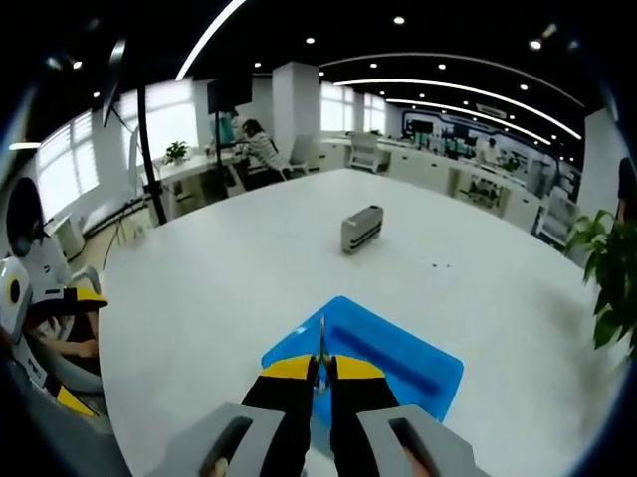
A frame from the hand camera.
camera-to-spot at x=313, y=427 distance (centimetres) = 15.6
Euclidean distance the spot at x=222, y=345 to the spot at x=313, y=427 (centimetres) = 15.2
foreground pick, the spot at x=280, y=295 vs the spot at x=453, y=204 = spot at x=280, y=295
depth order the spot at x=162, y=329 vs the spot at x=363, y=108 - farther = spot at x=363, y=108
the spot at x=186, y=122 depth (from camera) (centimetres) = 283.0
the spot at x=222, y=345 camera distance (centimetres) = 23.3
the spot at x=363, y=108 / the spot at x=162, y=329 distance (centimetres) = 680.9
